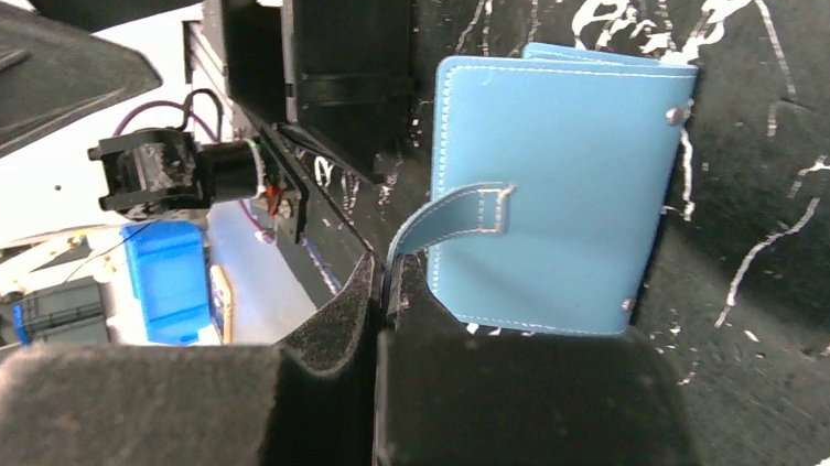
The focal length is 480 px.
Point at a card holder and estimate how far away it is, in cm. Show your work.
Position in the image: (559, 121)
Endpoints: (433, 155), (659, 215)
Apparent size = √((659 - 433)² + (215 - 155)²) = 234 px
Physical size ≈ 8.3 cm
Distance = focal length × physical size / apparent size = 480 × 8.3 / 234 = 17.0 cm
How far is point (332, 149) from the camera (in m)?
0.260
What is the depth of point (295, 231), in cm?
47.5
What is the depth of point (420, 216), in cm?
15.4
